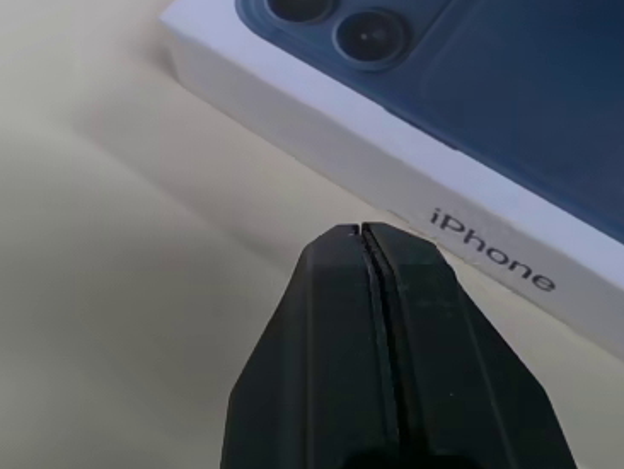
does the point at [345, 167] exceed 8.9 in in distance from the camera no
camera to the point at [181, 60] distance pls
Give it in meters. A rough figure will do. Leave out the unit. 0.15
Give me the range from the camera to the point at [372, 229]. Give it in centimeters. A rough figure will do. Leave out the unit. 9
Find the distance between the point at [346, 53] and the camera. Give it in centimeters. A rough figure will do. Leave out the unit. 14
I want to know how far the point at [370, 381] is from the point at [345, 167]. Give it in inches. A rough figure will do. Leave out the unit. 3
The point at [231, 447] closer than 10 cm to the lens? yes
